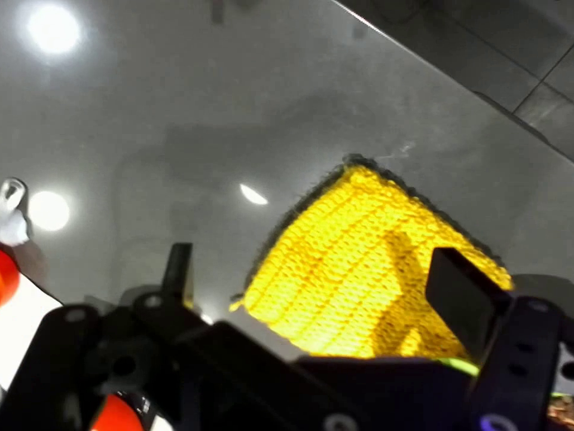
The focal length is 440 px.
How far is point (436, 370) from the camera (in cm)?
9.4
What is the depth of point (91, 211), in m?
0.424
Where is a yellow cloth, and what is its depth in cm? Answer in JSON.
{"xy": [334, 294], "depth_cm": 37.5}
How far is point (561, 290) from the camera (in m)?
0.362
